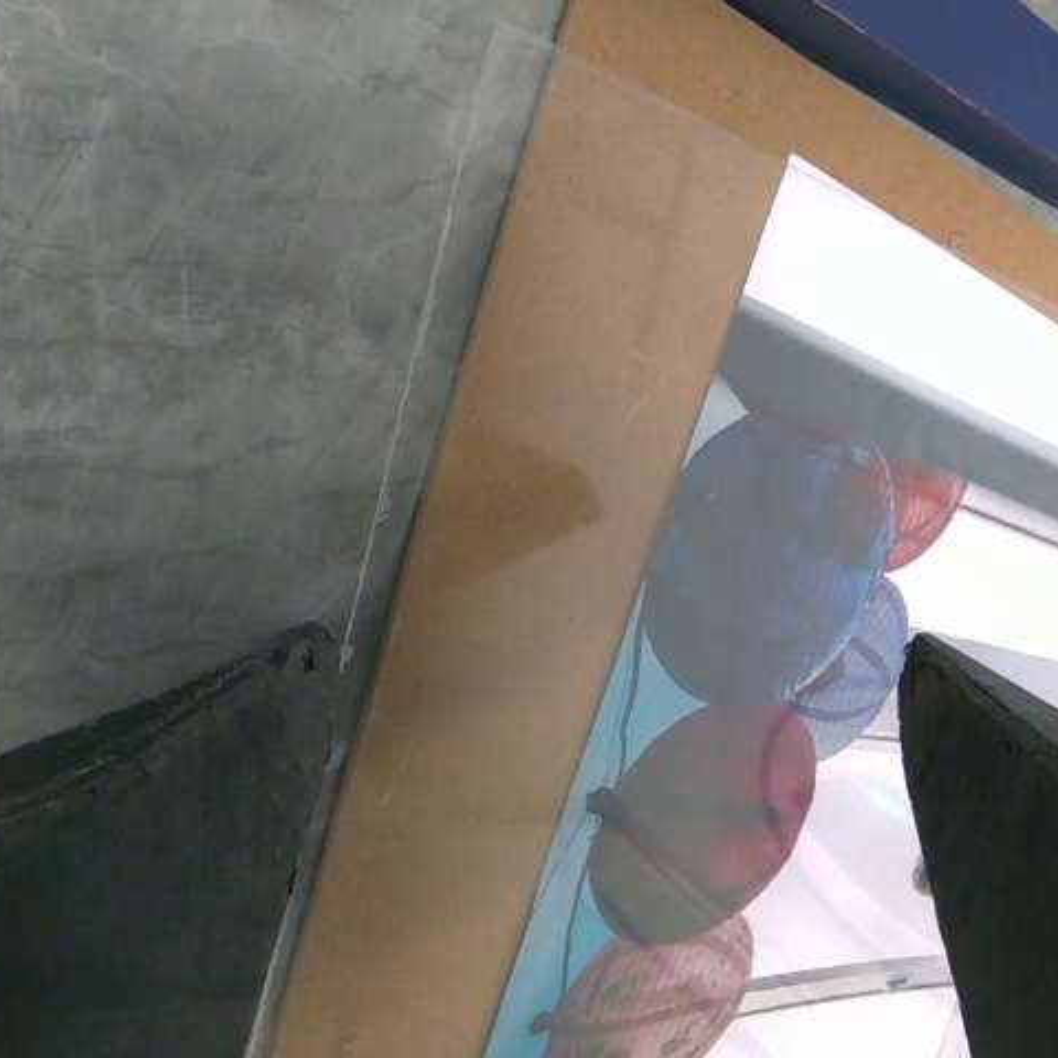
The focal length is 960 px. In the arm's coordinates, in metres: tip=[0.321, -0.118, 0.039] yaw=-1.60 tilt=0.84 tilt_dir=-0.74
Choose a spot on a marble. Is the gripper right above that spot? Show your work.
Marble: pixel (102, 214)
Going straight down, the gripper lands at: (528, 595)
Offset right in the picture ≈ -0.060 m
Offset up in the picture ≈ 0.063 m
Picture right, in the arm's axes = (cos(yaw), sin(yaw)) = (cos(-1.60), sin(-1.60)) = (-0.029, -1.000)
Picture up, in the arm's axes = (-sin(yaw), cos(yaw)) = (1.000, -0.029)
Move = offset right · picture right + offset up · picture up = -0.060 · (-0.029, -1.000) + 0.063 · (1.000, -0.029) = (0.065, 0.058) m
New position = tip + move = (0.321, -0.118) + (0.065, 0.058) = (0.386, -0.060) m
Distance to move = √(0.065² + 0.058²) = 0.087 m
Lined up (within 0.02 m)? 0.087 ≥ 0.02, so no
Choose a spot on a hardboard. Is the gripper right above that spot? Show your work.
Hardboard: pixel (640, 188)
Going straight down, the gripper lands at: (528, 595)
Offset right in the picture ≈ 0.021 m
Offset up in the picture ≈ 0.070 m
Picture right, in the arm's axes = (cos(yaw), sin(yaw)) = (cos(-1.60), sin(-1.60)) = (-0.029, -1.000)
Picture up, in the arm's axes = (-sin(yaw), cos(yaw)) = (1.000, -0.029)
Move = offset right · picture right + offset up · picture up = 0.021 · (-0.029, -1.000) + 0.070 · (1.000, -0.029) = (0.069, -0.023) m
New position = tip + move = (0.321, -0.118) + (0.069, -0.023) = (0.390, -0.141) m
Distance to move = √(0.069² + (-0.023)²) = 0.073 m
Lined up (within 0.02 m)? 0.073 ≥ 0.02, so no
